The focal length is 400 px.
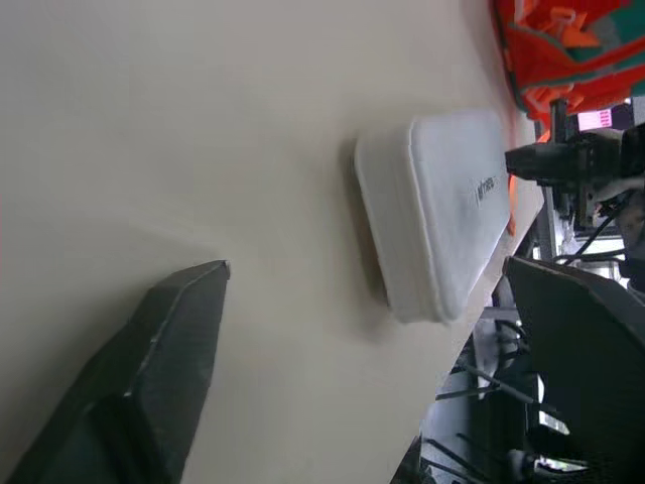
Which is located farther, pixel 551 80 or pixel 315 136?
pixel 551 80

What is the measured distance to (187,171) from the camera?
9.5cm

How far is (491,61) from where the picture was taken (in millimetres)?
365

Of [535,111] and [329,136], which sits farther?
[535,111]

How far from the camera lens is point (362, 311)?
158mm

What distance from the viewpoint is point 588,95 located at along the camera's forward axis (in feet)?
1.49

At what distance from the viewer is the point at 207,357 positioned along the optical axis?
0.258 ft

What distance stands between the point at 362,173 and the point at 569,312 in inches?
3.36

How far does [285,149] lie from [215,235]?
0.04 m

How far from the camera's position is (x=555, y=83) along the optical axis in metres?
0.41

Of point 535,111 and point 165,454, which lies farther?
point 535,111

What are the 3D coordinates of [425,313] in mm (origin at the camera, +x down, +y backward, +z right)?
(26, -148, 38)

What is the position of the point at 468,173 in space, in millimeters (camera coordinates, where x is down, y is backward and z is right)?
(-33, -187, 69)

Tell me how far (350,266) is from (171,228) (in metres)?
0.08

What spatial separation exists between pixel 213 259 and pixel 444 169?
3.88 inches

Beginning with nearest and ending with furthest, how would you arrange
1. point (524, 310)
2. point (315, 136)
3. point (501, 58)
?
point (524, 310) < point (315, 136) < point (501, 58)

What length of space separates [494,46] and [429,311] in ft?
1.11

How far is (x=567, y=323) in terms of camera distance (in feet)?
0.25

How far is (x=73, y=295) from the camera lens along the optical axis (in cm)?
7.6

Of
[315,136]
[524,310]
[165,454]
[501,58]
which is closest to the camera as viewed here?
[165,454]

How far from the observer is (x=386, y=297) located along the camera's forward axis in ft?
0.57

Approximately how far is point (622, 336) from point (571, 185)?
325 millimetres

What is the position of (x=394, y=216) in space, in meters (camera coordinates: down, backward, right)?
(-0.010, -0.142, 0.026)
